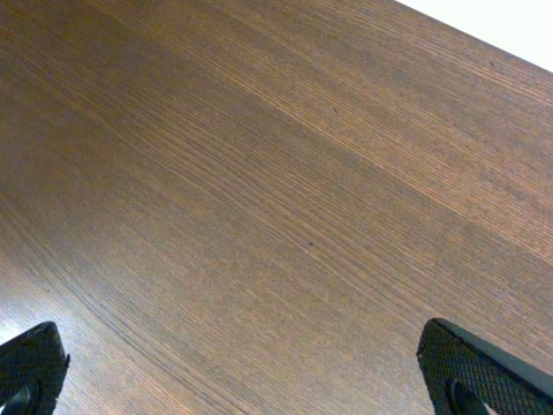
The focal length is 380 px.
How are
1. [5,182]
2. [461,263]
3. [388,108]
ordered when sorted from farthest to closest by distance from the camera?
1. [5,182]
2. [388,108]
3. [461,263]

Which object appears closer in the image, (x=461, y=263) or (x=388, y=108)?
(x=461, y=263)

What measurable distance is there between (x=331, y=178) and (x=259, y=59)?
0.140 metres

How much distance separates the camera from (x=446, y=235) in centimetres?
33.9

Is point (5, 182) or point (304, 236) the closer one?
point (304, 236)

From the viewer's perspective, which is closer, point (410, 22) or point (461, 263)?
point (461, 263)

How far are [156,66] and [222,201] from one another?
16.3cm

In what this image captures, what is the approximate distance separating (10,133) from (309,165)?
0.329 meters

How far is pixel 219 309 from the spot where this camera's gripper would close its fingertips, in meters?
0.264

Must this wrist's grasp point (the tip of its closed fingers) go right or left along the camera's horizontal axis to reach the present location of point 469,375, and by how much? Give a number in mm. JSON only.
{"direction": "right", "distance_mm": 48}

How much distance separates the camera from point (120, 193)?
37.0 centimetres

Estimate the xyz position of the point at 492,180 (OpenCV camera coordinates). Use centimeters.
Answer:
(18.8, -2.4, 34.2)

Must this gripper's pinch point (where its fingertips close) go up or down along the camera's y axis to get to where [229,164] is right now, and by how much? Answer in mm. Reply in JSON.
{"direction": "up", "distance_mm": 76}

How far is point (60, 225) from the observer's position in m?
0.372

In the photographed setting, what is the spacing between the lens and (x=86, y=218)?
1.214 ft

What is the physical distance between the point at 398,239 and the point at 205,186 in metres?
0.185

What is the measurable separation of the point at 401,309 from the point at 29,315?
36.4cm

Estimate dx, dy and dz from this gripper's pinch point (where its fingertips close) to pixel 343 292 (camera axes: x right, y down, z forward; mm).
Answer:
(68, 42, 245)

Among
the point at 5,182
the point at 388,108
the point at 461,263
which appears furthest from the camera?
the point at 5,182

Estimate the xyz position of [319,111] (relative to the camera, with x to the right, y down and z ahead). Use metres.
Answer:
(0.041, -0.092, 0.363)

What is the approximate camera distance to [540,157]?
0.340 meters

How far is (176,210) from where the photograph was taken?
14.29 inches

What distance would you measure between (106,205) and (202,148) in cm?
11.5

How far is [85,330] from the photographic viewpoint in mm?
355

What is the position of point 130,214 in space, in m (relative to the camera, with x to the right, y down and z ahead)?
(-0.147, 0.008, 0.366)

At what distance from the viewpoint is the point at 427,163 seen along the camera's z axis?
0.348 m

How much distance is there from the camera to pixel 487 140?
0.346m
